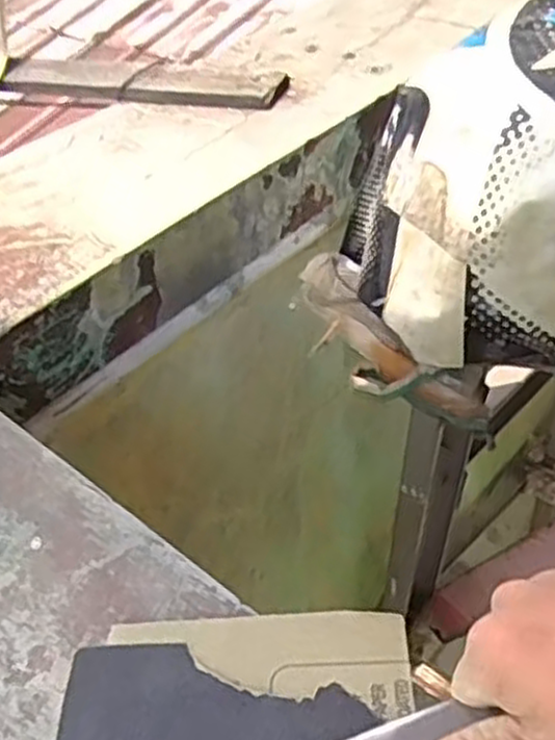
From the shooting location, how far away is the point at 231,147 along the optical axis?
28.41 inches

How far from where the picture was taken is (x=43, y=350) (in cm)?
58.2

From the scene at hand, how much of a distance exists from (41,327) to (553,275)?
0.350 m

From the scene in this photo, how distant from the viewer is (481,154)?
0.533m

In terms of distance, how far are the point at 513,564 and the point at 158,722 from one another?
61.9cm

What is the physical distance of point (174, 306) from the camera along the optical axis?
26.09 inches

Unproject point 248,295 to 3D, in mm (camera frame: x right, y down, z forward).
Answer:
(-28, -72, 787)

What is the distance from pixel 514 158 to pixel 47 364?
0.348 meters

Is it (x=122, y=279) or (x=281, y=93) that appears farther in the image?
(x=281, y=93)

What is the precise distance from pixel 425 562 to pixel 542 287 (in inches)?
23.74

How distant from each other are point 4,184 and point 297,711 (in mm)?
538

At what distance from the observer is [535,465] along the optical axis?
1.251 metres

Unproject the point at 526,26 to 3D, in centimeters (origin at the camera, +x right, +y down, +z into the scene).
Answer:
(18.0, -24.8, 60.0)

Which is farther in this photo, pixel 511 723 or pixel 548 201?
pixel 548 201

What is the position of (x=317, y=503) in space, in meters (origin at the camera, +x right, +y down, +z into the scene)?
(0.055, 0.184, 1.121)

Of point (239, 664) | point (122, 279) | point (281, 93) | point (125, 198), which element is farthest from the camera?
point (281, 93)

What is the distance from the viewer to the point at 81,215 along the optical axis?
0.655 metres

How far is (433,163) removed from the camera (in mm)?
556

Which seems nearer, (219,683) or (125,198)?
(219,683)

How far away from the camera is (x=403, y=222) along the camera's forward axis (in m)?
0.578

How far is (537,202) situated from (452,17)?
0.478 metres

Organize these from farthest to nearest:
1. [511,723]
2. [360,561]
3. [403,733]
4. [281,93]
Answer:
[360,561]
[281,93]
[403,733]
[511,723]

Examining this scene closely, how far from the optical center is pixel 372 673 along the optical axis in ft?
1.121
